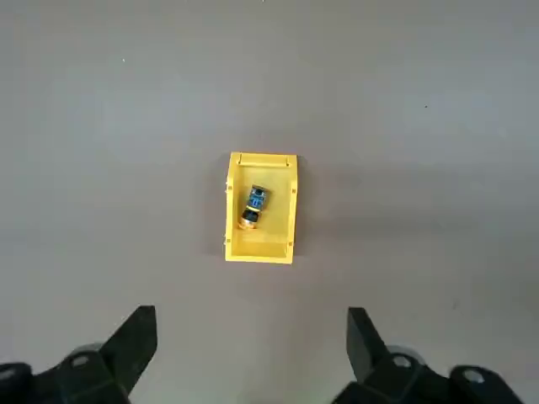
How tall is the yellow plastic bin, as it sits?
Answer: 0.074 metres
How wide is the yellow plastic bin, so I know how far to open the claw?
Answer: 0.113 metres
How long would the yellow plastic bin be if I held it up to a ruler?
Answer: 0.183 metres
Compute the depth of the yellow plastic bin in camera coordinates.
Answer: 0.612 metres
